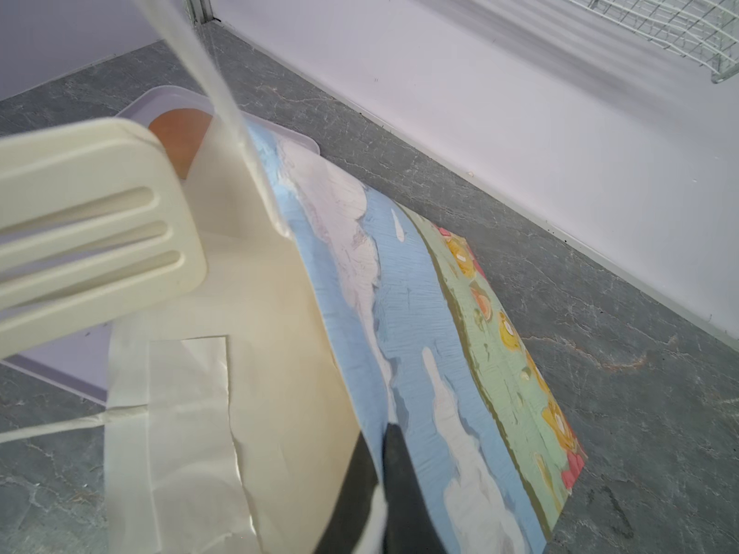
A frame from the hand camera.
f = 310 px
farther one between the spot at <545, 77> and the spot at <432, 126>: the spot at <432, 126>
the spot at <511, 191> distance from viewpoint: 0.49m
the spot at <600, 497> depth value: 0.32m
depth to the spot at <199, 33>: 0.57m
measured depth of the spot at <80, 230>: 0.08m
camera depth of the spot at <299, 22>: 0.52m
